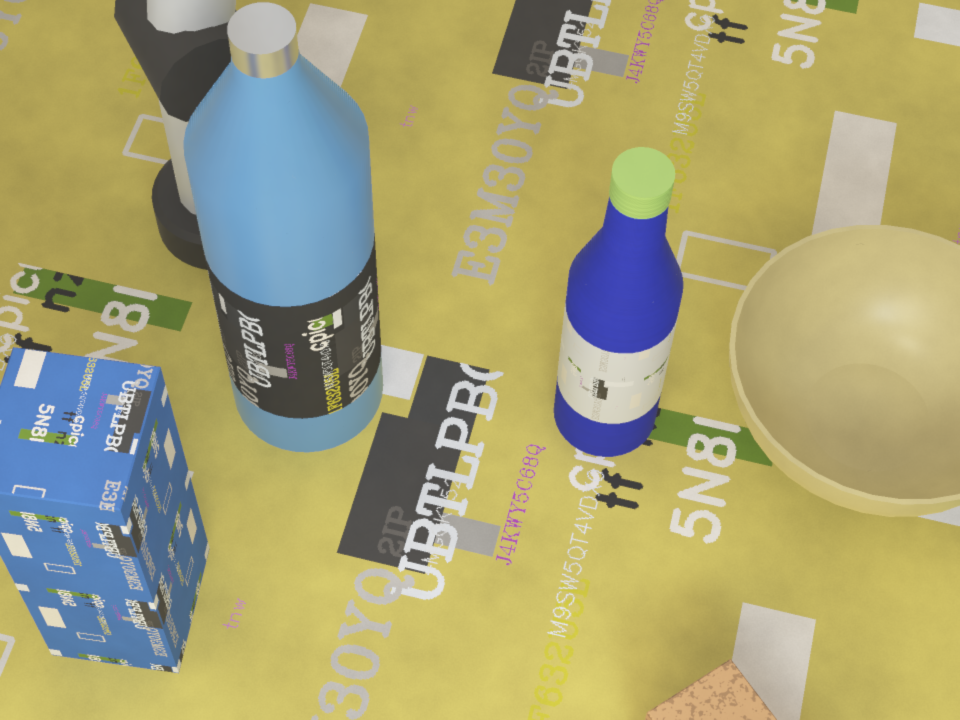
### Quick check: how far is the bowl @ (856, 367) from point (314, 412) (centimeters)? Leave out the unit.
32.5

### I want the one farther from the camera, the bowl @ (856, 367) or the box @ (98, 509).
bowl

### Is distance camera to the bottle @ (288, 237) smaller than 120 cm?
yep

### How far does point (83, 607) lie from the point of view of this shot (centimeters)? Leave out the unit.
86.8

